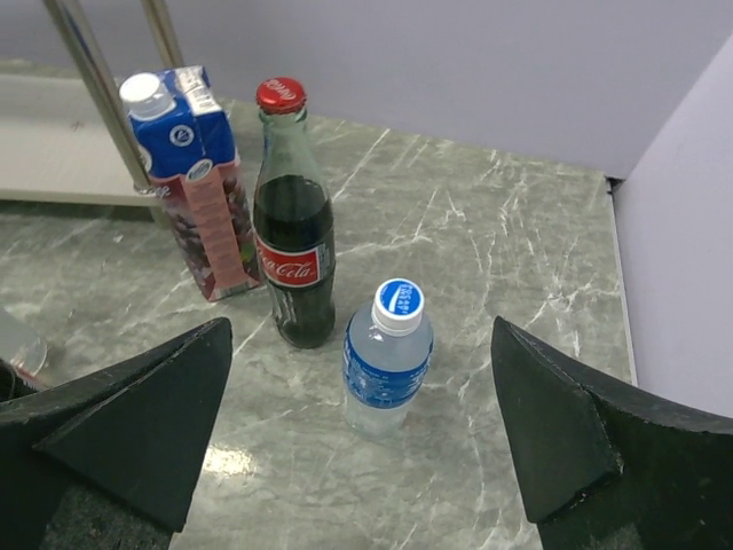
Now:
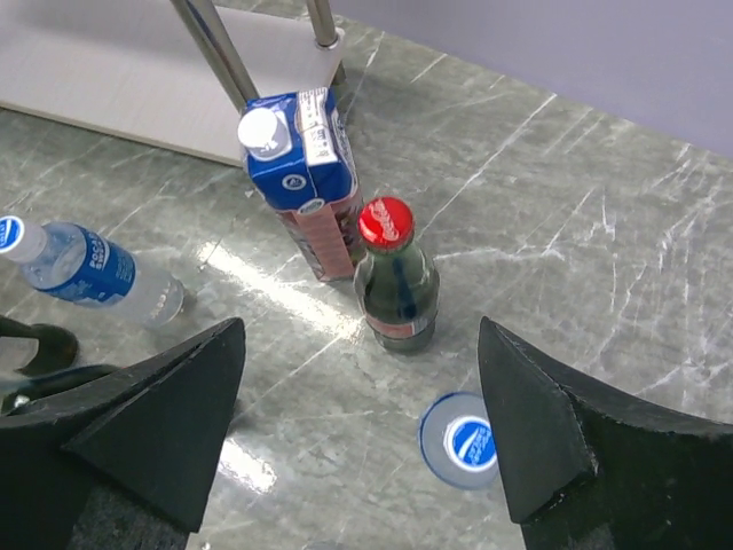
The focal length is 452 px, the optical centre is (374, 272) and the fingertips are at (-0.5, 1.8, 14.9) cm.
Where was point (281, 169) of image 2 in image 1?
[168, 119]
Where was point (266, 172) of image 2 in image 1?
[153, 124]
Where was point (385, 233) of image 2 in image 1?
[281, 96]
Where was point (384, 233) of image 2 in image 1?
[280, 97]
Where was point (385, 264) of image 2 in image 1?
[280, 140]
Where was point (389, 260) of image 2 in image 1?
[285, 136]
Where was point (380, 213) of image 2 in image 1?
[275, 85]
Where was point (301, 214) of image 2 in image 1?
[190, 182]
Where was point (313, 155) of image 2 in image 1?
[198, 106]
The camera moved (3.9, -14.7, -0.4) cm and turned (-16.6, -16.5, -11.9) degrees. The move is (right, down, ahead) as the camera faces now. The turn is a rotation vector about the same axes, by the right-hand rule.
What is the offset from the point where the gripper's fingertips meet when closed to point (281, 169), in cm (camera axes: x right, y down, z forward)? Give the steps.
In image 1: (168, 119)
Lens distortion: small
With the camera's turn undone = (168, 119) rotated by (16.6, 16.5, 11.9) degrees = (342, -59)
Shift in y = -59 − 169 = -228 px
Pixels from centre = -59 − 272 = -331 px
Depth = (focal length × move down − pixels from centre × move ahead) ÷ shift = (452 × (-14.7) − (-331) × (-0.4)) ÷ (-228) = (-6644.4 − 132.4) ÷ (-228) = -6776.8 ÷ (-228) = 29.7 cm
Right of the camera = (x − centre x) × depth ÷ focal length = (281 − 374) × 29.7 ÷ 452 = -6.1 cm
Down from the camera = (y − centre y) × depth ÷ focal length = (169 − 272) × 29.7 ÷ 452 = -6.8 cm
Offset = (right, down, depth) − fingertips = (-6.1, -6.8, 29.7) − (-0.5, 1.8, 14.9) = (-5.6, -8.6, 14.8) cm
Between the fingers? no
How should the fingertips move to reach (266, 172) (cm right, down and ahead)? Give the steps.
In image 1: (153, 124)
Lens distortion: small
With the camera's turn undone = (153, 124) rotated by (16.6, 16.5, 11.9) degrees = (326, -53)
Shift in y = -53 − 172 = -225 px
Pixels from centre = -53 − 272 = -325 px
Depth = (focal length × move down − pixels from centre × move ahead) ÷ shift = (452 × (-14.7) − (-325) × (-0.4)) ÷ (-225) = (-6644.4 − 130) ÷ (-225) = -6774.4 ÷ (-225) = 30.1 cm
Right of the camera = (x − centre x) × depth ÷ focal length = (266 − 374) × 30.1 ÷ 452 = -7.2 cm
Down from the camera = (y − centre y) × depth ÷ focal length = (172 − 272) × 30.1 ÷ 452 = -6.7 cm
Offset = (right, down, depth) − fingertips = (-7.2, -6.7, 30.1) − (-0.5, 1.8, 14.9) = (-6.7, -8.5, 15.2) cm
Between the fingers? no
